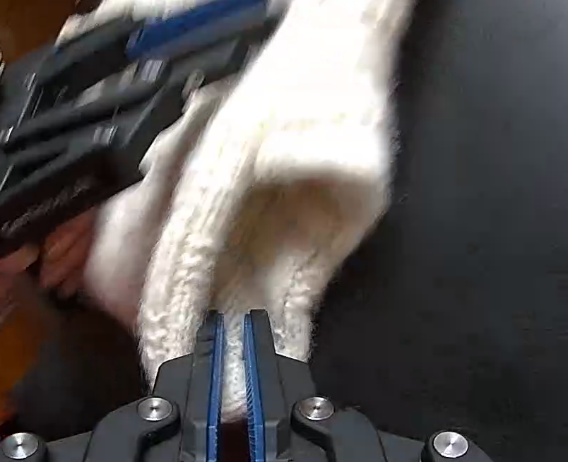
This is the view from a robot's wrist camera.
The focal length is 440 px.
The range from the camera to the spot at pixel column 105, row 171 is 4.6 inches.
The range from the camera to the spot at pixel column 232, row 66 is 5.4 inches.
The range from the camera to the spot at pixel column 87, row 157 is 4.5 inches.
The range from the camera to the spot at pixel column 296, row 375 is 3.9 inches.
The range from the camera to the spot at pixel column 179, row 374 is 3.9 inches.
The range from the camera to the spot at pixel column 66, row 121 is 5.2 inches.
